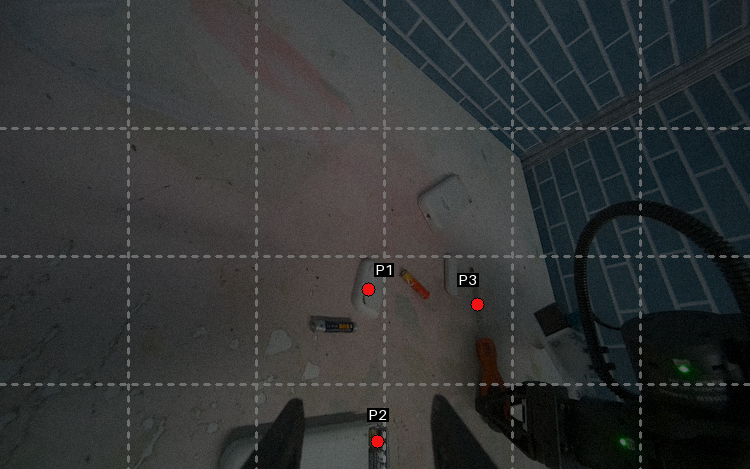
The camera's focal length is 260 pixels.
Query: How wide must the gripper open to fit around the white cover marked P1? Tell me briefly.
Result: About 1.3 in.
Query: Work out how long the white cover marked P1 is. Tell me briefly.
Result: 2.1 in, roughly.
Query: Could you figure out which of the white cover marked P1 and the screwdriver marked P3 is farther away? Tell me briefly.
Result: Probably the screwdriver.
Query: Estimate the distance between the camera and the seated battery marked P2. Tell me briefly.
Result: Roughly 8.7 in.
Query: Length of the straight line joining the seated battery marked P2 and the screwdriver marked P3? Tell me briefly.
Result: 9.7 in or so.
